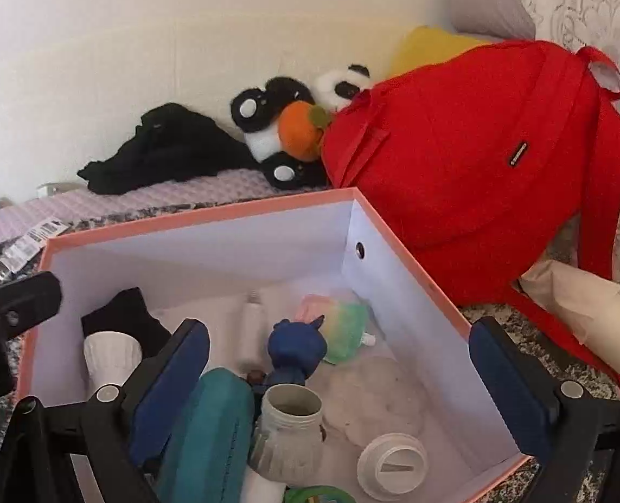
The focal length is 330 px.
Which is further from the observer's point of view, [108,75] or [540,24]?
[108,75]

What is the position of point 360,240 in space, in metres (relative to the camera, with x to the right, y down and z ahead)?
(0.056, -0.012, 0.372)

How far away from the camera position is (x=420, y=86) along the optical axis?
404mm

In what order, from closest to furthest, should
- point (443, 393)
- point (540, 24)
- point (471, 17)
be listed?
1. point (443, 393)
2. point (540, 24)
3. point (471, 17)

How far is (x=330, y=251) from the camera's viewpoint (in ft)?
1.344

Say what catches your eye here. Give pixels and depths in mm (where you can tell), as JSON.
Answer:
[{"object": "pink-rimmed white box", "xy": [194, 219], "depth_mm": 318}, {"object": "white ribbed cap", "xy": [110, 358], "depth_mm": 245}, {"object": "clear jar", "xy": [286, 431]}, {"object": "red backpack", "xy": [471, 165], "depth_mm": 360}, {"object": "white lid", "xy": [392, 463], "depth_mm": 229}, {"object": "tissue roll", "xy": [590, 317], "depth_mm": 318}]

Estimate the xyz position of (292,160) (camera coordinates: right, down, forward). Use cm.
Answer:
(-3.3, -16.0, 57.5)

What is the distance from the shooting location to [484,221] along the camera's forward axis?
0.362 meters

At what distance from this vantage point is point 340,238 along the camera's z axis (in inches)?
15.74

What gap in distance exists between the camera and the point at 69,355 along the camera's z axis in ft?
0.829

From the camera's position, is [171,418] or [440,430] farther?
[440,430]

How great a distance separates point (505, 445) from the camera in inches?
7.73

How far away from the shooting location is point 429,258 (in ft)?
1.286

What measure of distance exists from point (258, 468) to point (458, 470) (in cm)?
18.2

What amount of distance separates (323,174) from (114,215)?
0.381m

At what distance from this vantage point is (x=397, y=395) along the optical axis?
0.299 metres

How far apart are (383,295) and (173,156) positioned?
0.484 metres

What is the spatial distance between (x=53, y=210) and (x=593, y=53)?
97.3 cm
